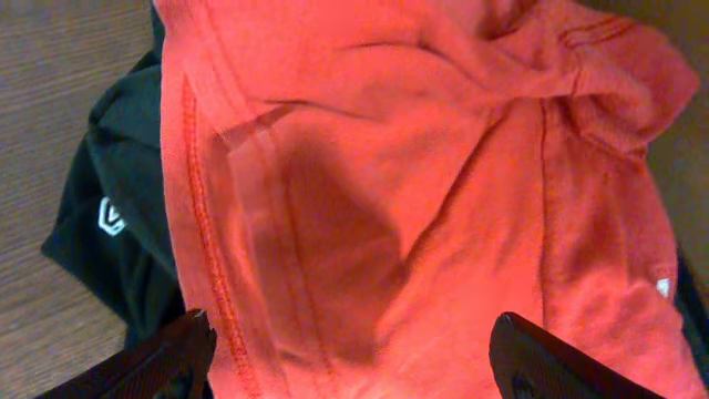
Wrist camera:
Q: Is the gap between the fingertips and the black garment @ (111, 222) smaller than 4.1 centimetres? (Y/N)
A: N
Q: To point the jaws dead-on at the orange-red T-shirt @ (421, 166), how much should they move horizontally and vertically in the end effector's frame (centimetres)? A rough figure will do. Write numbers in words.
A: right: three centimetres, up: two centimetres
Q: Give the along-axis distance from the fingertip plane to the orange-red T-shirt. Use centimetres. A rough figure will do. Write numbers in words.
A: six centimetres
